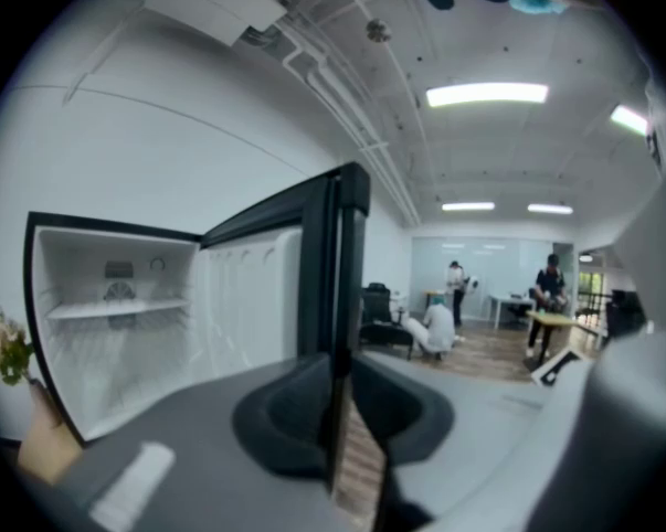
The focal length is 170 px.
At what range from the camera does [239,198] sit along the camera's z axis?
110.0cm

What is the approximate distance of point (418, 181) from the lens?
12.322ft

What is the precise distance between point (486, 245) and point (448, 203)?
5.682 ft

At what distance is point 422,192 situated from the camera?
4.042 m

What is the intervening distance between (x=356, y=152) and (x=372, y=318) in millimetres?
2718

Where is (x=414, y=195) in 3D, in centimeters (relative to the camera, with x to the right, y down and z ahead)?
(212.4, -185.4, 391.5)

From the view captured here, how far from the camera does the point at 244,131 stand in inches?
41.32

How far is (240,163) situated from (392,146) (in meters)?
2.516

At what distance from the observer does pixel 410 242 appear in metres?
4.748

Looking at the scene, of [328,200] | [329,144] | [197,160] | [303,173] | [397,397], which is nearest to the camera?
[397,397]

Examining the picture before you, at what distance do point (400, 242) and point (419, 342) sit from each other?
3.084 metres

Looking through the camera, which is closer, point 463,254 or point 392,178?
point 392,178

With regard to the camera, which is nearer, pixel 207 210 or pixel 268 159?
pixel 207 210

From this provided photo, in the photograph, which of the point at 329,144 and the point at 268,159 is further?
the point at 329,144

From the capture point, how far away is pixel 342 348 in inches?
4.10

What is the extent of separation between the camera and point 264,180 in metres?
1.263

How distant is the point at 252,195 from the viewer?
1.185 m

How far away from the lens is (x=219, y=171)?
0.956 m

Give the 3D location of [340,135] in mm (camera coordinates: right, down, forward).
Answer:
(105, -1947, 2114)

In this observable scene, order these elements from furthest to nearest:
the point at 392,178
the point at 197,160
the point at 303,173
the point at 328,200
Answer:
1. the point at 392,178
2. the point at 303,173
3. the point at 197,160
4. the point at 328,200

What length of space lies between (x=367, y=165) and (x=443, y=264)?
10.989 ft

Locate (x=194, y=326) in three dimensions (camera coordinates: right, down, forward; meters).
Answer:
(-0.375, 0.160, 0.361)

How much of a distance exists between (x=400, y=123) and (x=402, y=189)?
1.202 meters
